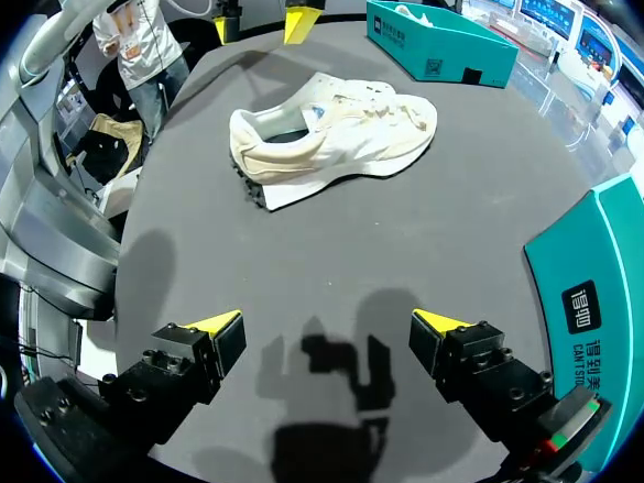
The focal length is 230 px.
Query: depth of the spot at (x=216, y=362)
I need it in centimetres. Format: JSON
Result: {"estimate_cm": 7.6}
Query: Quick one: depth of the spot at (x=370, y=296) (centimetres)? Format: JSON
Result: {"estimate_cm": 23.4}
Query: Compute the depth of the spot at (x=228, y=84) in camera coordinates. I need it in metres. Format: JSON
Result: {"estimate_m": 0.463}
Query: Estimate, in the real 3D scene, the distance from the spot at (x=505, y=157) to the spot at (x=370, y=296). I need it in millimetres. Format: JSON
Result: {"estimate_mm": 332}
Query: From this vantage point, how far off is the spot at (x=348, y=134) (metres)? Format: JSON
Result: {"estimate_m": 0.235}
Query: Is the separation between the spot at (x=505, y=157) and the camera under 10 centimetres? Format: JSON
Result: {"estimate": false}
